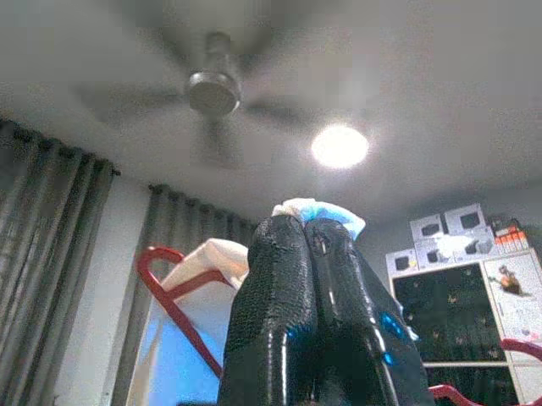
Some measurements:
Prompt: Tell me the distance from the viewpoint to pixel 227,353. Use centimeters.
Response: 6.0 centimeters

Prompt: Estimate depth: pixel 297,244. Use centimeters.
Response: 7.5 centimeters

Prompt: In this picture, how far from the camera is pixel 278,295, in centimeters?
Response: 6.1 centimeters

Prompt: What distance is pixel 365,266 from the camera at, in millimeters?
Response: 73 millimeters

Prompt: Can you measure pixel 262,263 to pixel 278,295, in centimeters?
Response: 1.0 centimeters

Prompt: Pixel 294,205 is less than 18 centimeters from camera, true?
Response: Yes

